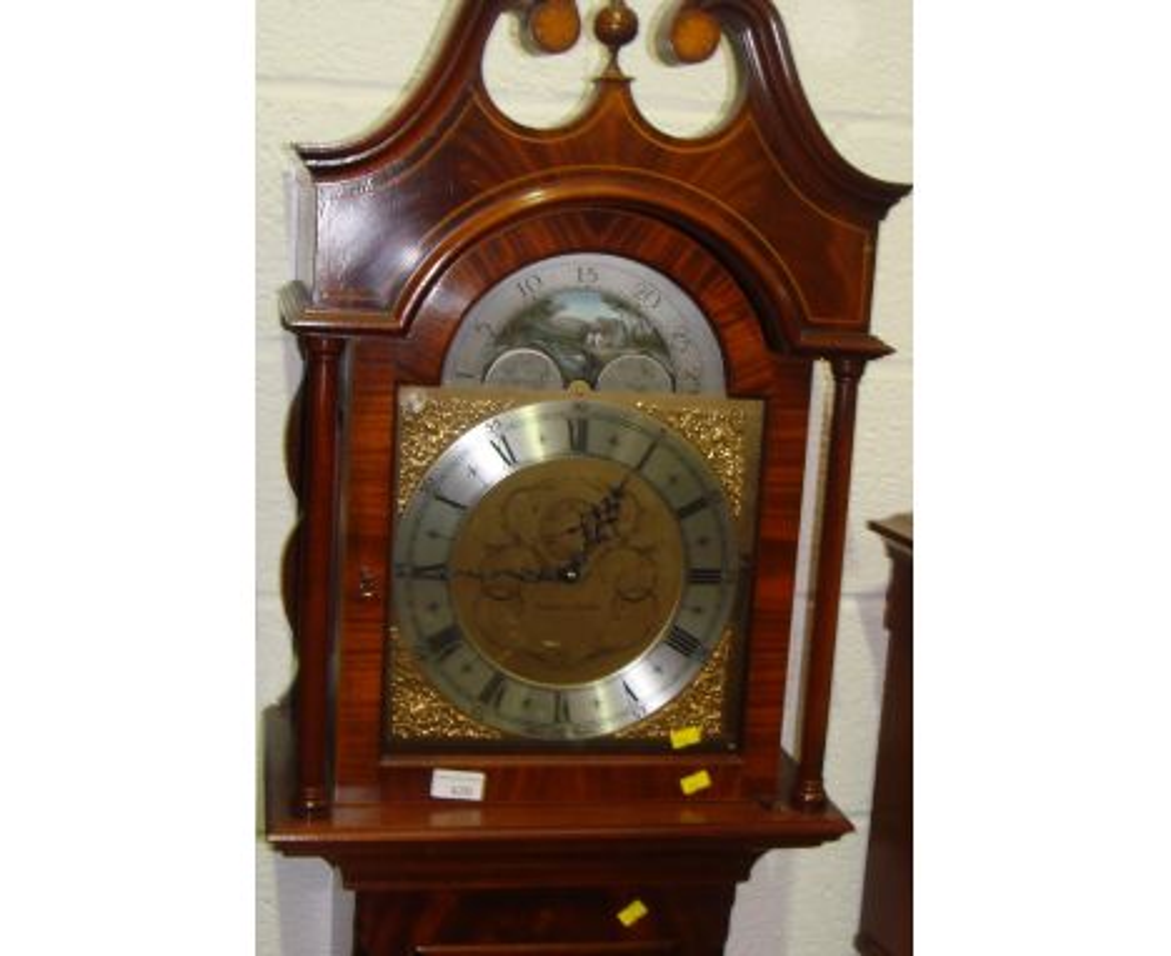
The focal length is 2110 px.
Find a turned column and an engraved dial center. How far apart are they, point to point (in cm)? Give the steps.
Turned column: pixel (314, 571), depth ≈ 159.0 cm
Engraved dial center: pixel (566, 571), depth ≈ 163.7 cm
Gap in the image plane ≈ 19.0 cm
Depth gap = 163.7 − 159.0 = 4.7 cm
Straight-line distance = √(gap in the image plane² + depth gap²) = √(19.0² + 4.7²) = 19.6 cm
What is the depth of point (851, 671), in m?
1.95
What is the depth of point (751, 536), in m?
1.67
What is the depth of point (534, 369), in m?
1.61
